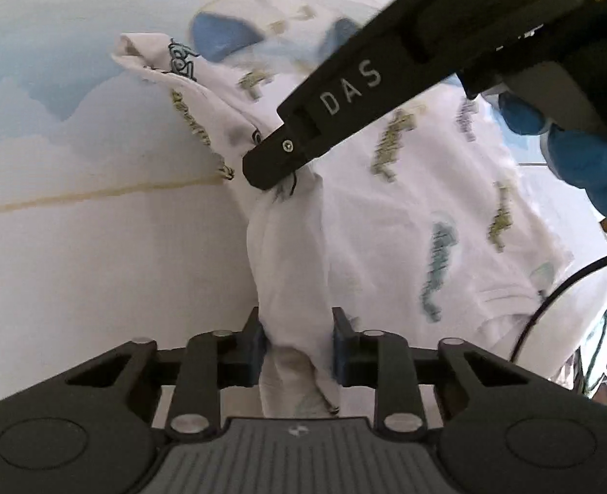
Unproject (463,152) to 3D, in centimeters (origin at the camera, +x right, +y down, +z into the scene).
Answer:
(14.9, -8.5, 30.5)

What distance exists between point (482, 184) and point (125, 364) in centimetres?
31.5

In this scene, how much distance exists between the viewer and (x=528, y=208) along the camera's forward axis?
1.049ft

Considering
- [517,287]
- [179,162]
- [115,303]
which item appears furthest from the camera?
[517,287]

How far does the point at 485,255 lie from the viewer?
271 millimetres

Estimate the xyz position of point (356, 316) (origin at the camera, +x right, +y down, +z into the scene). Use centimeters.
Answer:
(3.0, 4.0, 20.5)

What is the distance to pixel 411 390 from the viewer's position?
7.1 cm

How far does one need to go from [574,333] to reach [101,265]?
403mm

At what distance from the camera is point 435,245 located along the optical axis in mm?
251

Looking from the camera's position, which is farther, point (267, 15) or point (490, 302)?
point (267, 15)

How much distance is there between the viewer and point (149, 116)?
225 millimetres

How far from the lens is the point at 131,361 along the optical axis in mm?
81

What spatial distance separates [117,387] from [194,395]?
1.8 cm

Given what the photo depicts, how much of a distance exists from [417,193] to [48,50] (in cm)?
32.7

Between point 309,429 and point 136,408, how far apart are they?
1.52 inches

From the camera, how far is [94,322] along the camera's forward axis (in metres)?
0.158

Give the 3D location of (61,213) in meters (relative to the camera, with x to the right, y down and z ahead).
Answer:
(-0.139, -0.017, 0.174)

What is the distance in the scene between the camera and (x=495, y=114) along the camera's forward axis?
0.397 m

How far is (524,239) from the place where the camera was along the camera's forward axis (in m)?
0.300

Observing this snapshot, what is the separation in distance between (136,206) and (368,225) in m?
0.147

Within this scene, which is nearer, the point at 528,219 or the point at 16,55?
the point at 16,55

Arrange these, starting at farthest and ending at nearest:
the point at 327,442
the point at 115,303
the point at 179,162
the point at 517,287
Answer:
the point at 517,287, the point at 179,162, the point at 115,303, the point at 327,442

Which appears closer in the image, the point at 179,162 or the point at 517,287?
the point at 179,162
